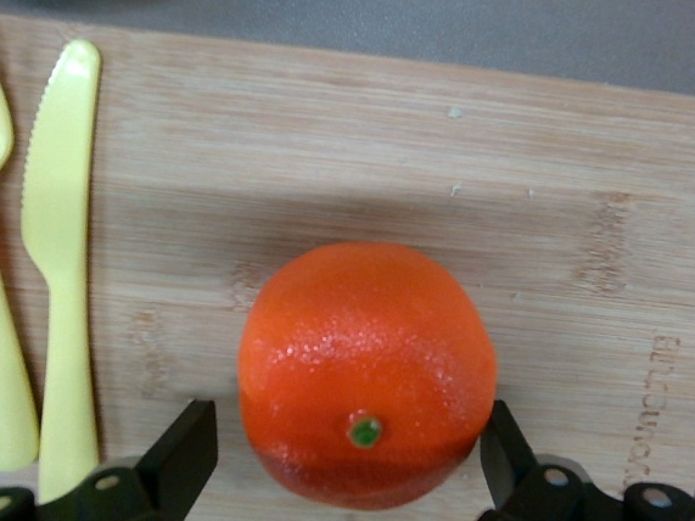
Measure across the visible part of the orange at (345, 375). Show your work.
Actual size ≈ 6.8 cm
Endpoints: (239, 375), (495, 375)
Size in pixels = 495 − 239 = 256 px
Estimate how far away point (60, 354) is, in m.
0.165
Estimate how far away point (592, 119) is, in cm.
15.6
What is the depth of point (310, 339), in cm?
11.2
